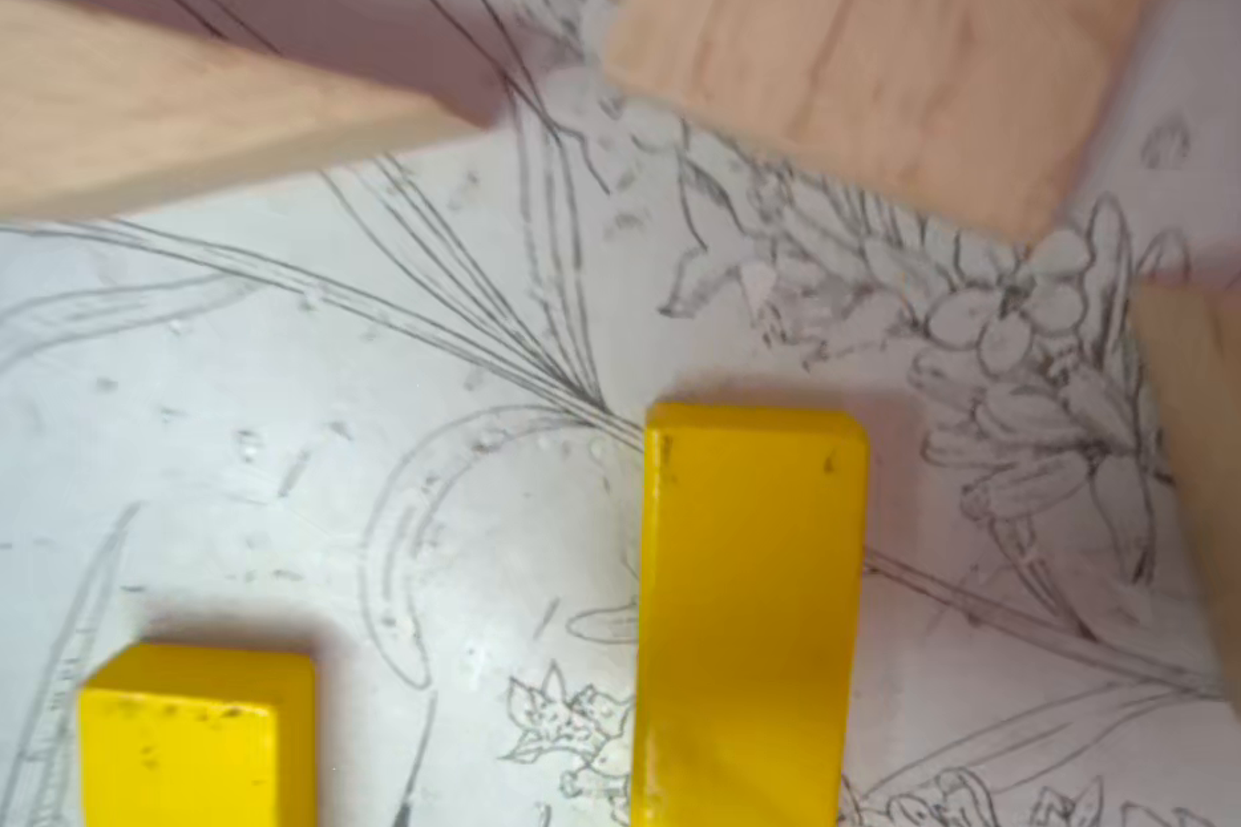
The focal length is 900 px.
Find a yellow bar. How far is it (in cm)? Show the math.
Location: (755, 480)
Endpoints: (634, 725), (844, 735)
Size in pixels = √((844 − 634)² + (735 − 725)²) = 210 px
Real size ≈ 2.9 cm
Depth = focal length × real size / size in pixels = 900 × 2.9 / 210 = 12.4 cm
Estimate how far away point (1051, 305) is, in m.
0.13
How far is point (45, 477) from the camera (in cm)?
13.8
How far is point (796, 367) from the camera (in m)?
0.13
